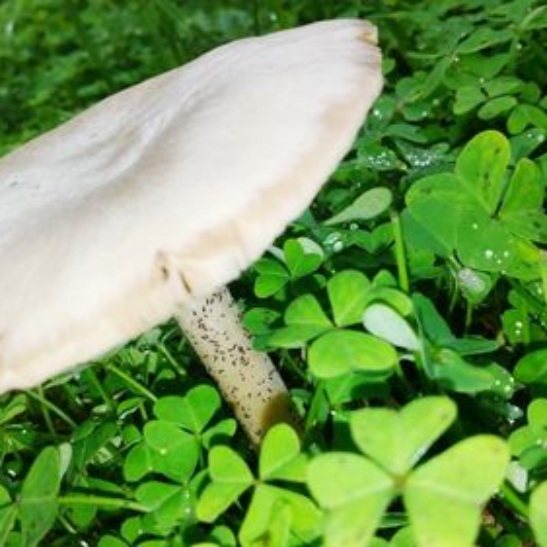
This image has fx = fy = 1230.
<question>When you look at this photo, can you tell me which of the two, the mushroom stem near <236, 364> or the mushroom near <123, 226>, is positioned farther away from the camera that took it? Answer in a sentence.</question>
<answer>Given the mushroom stem near <236, 364> and the mushroom near <123, 226>, the farther one from the lens is the mushroom stem.</answer>
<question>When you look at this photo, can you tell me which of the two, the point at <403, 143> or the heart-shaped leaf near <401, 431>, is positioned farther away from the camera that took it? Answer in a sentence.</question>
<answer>Given the point at <403, 143> and the heart-shaped leaf near <401, 431>, the farther one from the lens is the point at <403, 143>.</answer>
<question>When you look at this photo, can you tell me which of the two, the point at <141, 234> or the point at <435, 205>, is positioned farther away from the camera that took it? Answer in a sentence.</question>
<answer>Given the point at <141, 234> and the point at <435, 205>, the farther one from the lens is the point at <435, 205>.</answer>
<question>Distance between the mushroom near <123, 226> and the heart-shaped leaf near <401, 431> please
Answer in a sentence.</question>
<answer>A string stretched from the mushroom near <123, 226> to the heart-shaped leaf near <401, 431> would measure 0.047 m.</answer>
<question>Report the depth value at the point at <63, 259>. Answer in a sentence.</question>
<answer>The depth of the point at <63, 259> is 0.170 m.</answer>
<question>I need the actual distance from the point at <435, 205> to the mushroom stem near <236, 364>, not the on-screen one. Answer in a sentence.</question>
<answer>Measured point to point, the point at <435, 205> and the mushroom stem near <236, 364> are 0.044 m apart.</answer>
